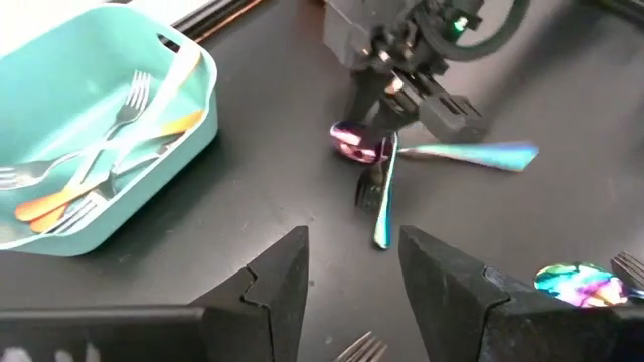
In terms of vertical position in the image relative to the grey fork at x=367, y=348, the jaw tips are further up.
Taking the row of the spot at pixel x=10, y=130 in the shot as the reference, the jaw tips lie below it.
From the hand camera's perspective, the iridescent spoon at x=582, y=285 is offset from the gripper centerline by 12.5 cm down.
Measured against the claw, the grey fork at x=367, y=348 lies right.
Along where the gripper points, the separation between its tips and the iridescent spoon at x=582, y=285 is 14.1 cm.
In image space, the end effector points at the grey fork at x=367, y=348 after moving down.
